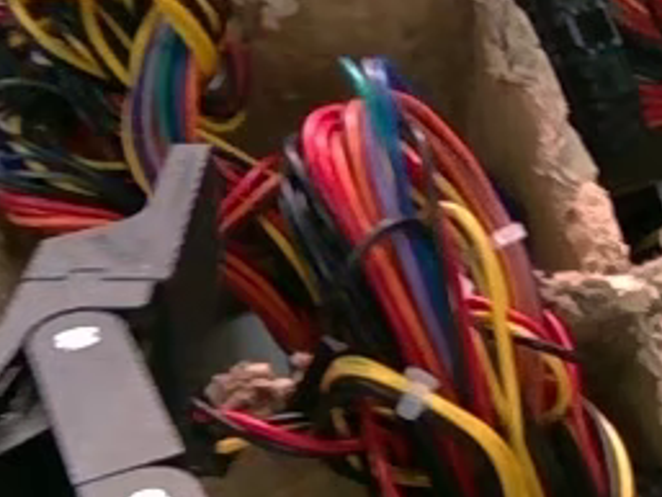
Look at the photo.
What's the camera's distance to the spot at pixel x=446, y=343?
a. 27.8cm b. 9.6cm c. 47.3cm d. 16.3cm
d.

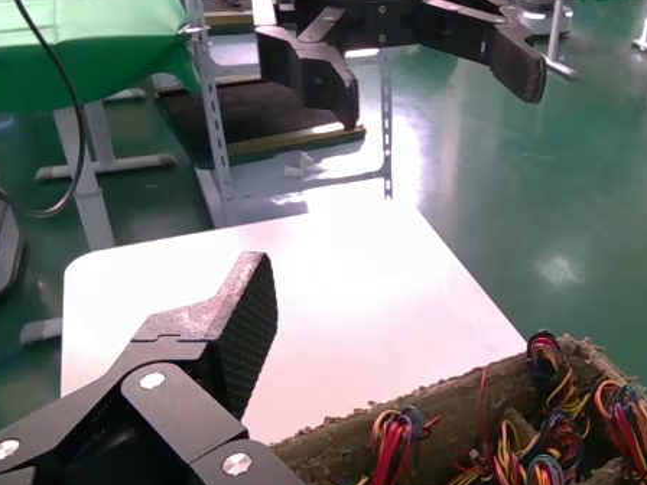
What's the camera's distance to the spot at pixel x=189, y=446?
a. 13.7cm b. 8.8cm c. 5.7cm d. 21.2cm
b.

